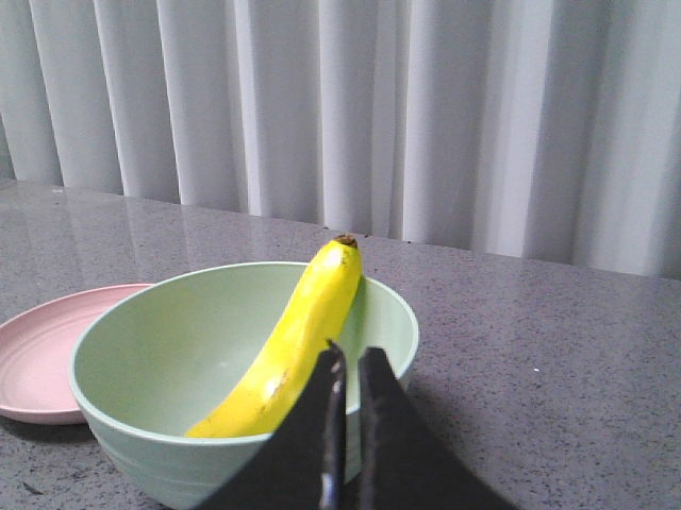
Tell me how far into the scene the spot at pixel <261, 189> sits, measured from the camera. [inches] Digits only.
31.9

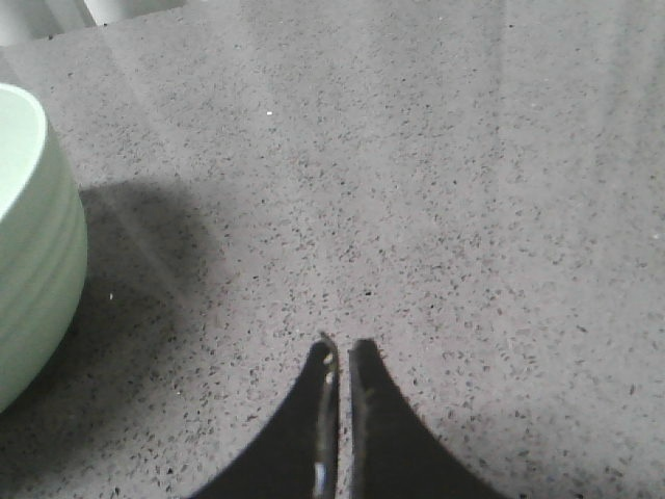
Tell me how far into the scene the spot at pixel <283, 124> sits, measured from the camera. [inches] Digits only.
14.0

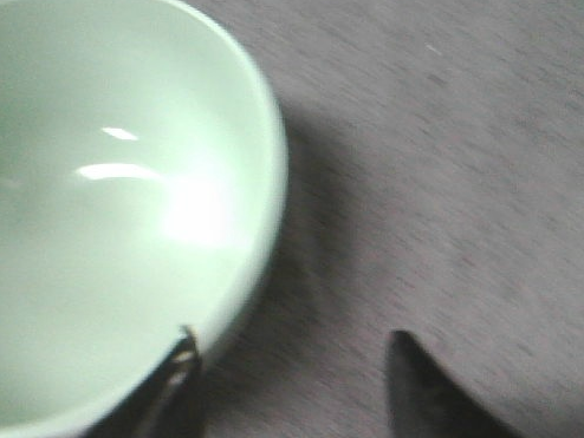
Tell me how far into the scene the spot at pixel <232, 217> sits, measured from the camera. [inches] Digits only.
11.1

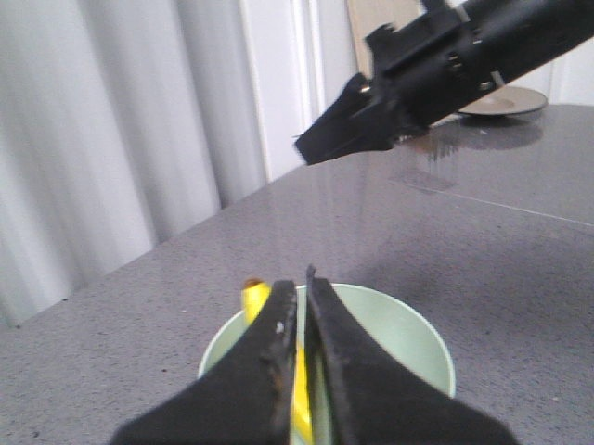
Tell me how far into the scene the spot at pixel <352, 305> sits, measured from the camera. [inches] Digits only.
17.8

